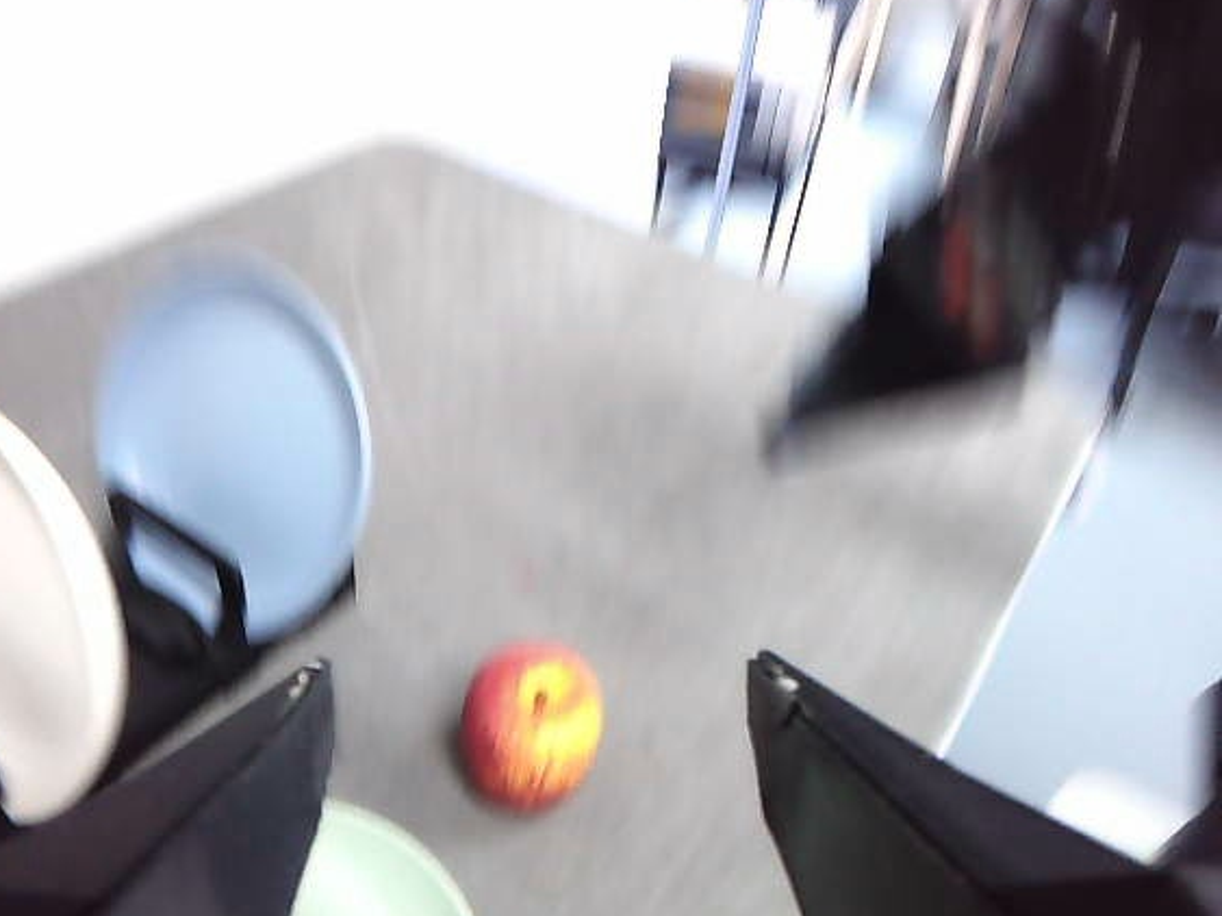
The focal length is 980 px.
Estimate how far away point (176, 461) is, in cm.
56.5
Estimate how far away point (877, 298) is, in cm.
27.4
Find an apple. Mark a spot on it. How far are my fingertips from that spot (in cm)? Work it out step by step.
Where the fingertips would meet: at (543, 688), depth ≈ 13.3 cm
Apple: at (535, 710), depth ≈ 49.0 cm
Ahead = object depth − fingertip depth = 49.0 − 13.3 = 35.7 cm
Right of the fingertips ≈ -0.4 cm
Down from the fingertips ≈ 8.3 cm
Straight-line distance = √(ahead² + right² + down²) = √(35.7² + (-0.4)² + 8.3²) = 36.7 cm
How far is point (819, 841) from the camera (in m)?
0.109
